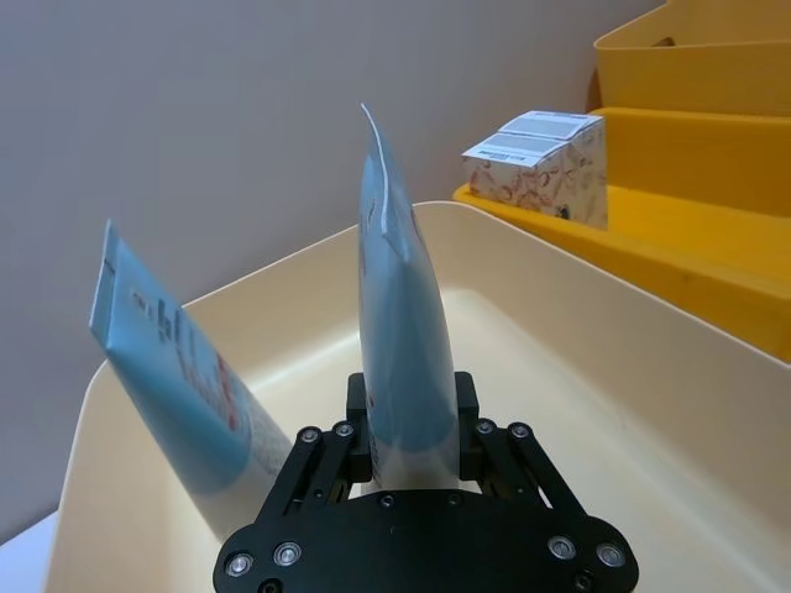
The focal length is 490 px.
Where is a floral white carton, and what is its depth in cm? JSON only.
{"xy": [541, 163], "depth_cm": 28.5}
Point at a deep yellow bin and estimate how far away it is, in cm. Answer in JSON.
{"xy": [714, 56], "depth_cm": 32.5}
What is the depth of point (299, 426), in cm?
30.6
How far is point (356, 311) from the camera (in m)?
0.367
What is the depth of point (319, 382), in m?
0.332
